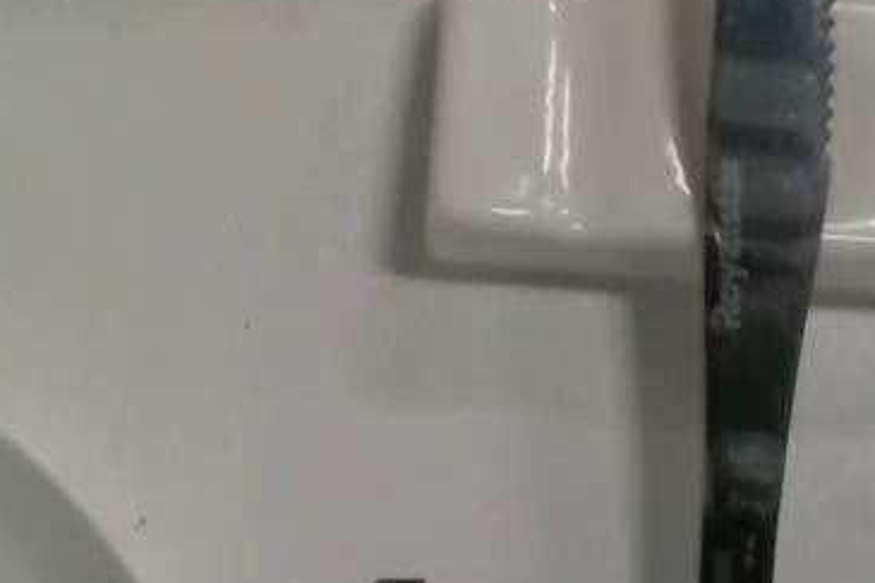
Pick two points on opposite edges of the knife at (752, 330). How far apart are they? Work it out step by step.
True size ≈ 1.3 cm
Edge pixels: (705, 329), (801, 333)
Size in pixels = √((801 - 705)² + (333 - 329)²) = 96 px
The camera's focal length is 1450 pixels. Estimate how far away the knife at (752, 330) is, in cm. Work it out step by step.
Depth = focal length × true size / size in pixels = 1450 × 1.3 / 96 = 19.6 cm
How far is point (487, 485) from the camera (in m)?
0.216
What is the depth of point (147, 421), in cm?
21.4
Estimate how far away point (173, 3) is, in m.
0.221
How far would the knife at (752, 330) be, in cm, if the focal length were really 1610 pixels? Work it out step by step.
Depth = focal length × true size / size in pixels = 1610 × 1.3 / 96 = 21.8 cm
